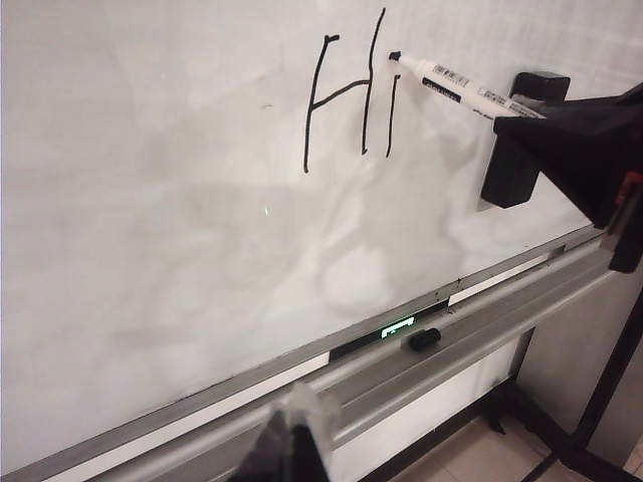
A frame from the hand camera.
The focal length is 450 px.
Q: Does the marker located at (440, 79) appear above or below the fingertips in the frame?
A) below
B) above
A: B) above
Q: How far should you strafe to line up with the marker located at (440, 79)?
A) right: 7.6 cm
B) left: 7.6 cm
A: A) right: 7.6 cm
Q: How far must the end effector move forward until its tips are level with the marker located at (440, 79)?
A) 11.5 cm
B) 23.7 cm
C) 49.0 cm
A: B) 23.7 cm
